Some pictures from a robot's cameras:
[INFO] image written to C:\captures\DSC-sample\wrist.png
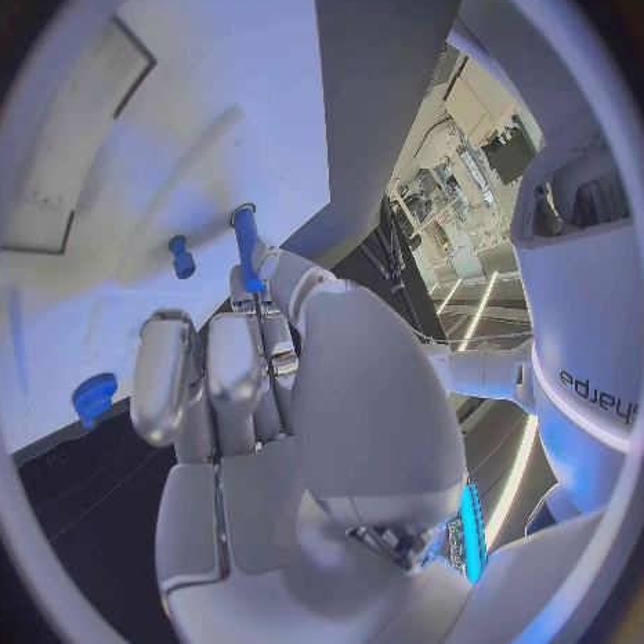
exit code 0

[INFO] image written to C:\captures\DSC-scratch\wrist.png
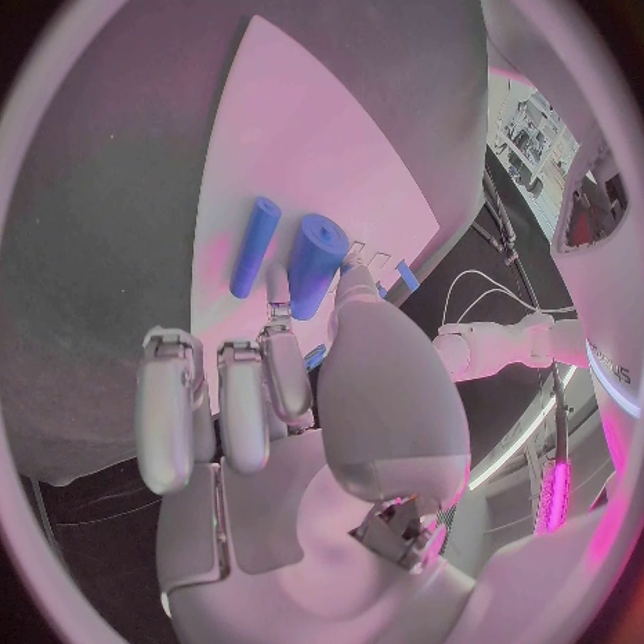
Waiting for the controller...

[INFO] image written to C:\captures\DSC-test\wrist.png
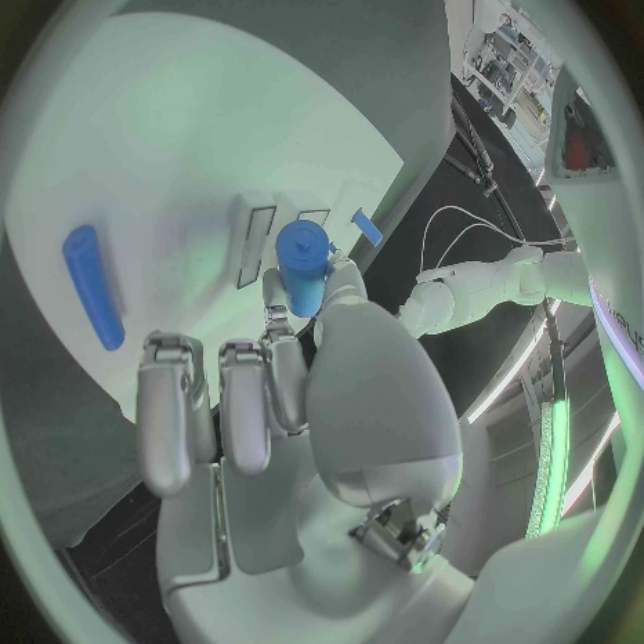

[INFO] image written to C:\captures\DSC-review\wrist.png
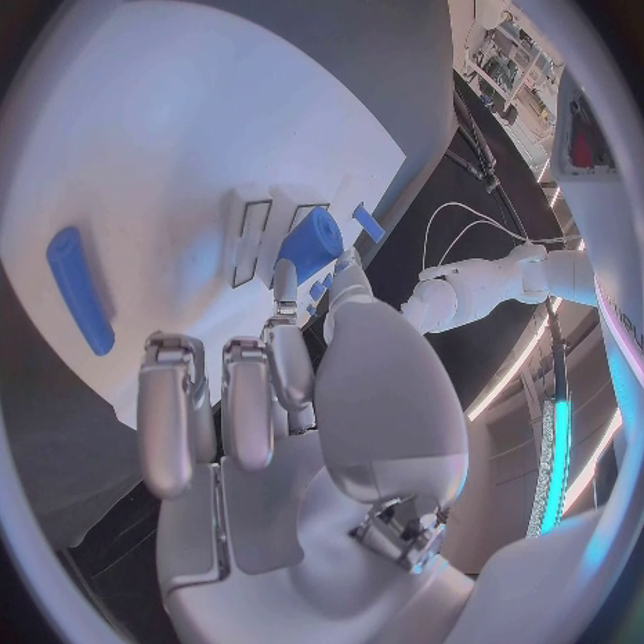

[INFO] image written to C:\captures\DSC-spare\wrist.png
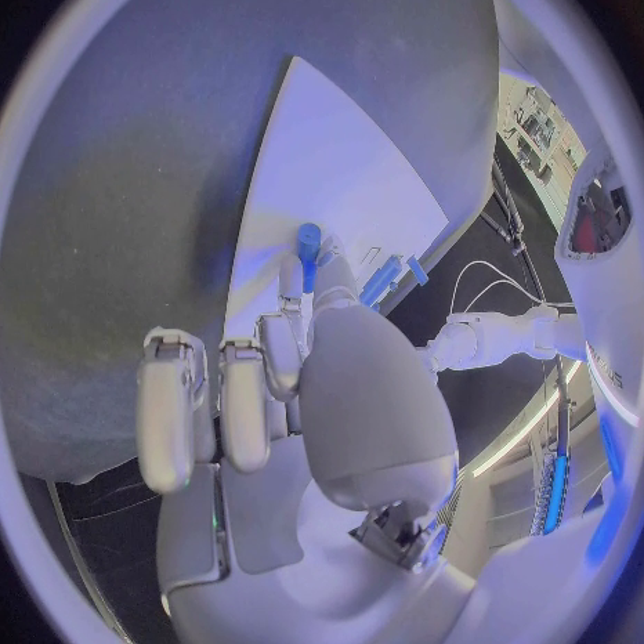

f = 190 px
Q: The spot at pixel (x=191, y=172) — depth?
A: It's about 5.0 cm away.
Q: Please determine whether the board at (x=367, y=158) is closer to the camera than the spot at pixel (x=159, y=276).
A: no
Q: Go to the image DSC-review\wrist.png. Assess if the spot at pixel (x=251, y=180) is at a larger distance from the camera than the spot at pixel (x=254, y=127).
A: yes
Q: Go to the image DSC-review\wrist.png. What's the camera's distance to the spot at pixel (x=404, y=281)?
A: It's about 71.9 cm away.
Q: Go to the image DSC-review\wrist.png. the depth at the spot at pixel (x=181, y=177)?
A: 5.5 cm.
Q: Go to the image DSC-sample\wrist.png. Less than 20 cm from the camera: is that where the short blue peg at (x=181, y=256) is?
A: yes
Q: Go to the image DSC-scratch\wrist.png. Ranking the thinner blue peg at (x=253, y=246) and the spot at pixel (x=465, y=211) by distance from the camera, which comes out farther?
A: I'd go with the spot at pixel (x=465, y=211).
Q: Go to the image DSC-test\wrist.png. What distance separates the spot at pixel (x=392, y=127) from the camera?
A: Depth: 15.2 cm.
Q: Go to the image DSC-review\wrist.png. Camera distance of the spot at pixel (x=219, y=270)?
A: 11.3 cm or so.
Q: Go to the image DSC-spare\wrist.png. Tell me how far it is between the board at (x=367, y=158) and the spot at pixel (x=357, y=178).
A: My estimate is 1.2 cm.
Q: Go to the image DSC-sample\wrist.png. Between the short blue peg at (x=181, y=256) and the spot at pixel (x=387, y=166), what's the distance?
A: About 28.9 cm, straight-line.
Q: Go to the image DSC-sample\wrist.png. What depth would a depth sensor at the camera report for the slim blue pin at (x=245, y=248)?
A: Somewhere near 11.2 cm.
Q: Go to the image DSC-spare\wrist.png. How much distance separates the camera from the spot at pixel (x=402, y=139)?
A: About 9.6 cm.
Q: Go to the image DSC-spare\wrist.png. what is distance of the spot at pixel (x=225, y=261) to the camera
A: Roughly 9.6 cm from the viewpoint.
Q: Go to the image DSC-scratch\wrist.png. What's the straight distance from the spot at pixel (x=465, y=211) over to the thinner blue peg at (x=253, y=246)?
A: approx 51.0 cm
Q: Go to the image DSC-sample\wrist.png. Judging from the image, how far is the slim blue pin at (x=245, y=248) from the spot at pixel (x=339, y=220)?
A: They're about 23.1 cm apart.
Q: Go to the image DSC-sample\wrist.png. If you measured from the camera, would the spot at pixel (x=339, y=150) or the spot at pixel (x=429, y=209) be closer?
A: The spot at pixel (x=339, y=150) is nearer the lens.
